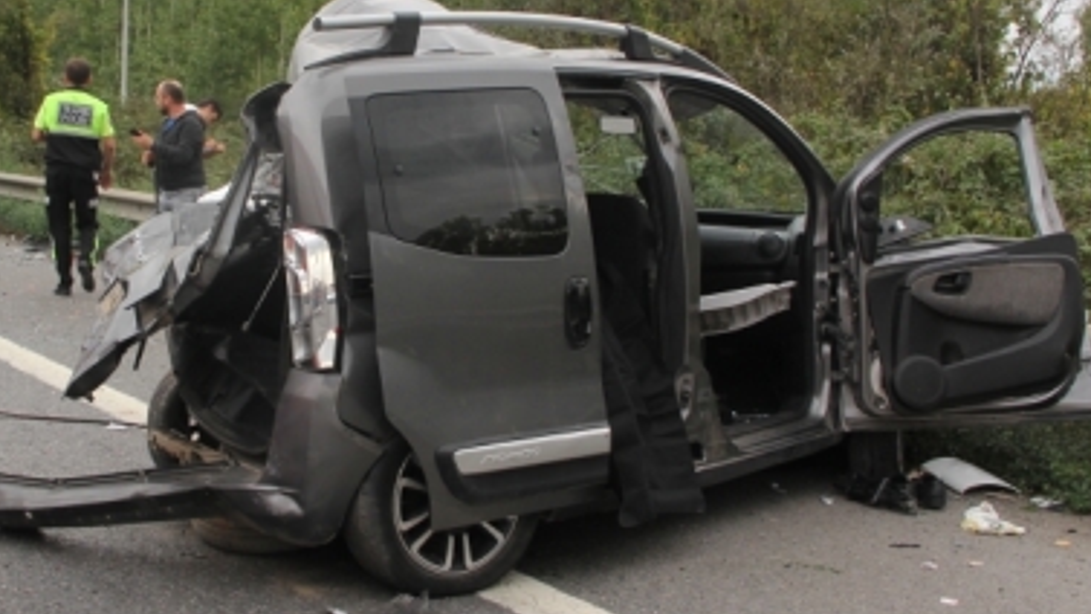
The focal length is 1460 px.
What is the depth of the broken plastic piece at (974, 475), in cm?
546.7
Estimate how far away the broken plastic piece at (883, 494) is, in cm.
528.9
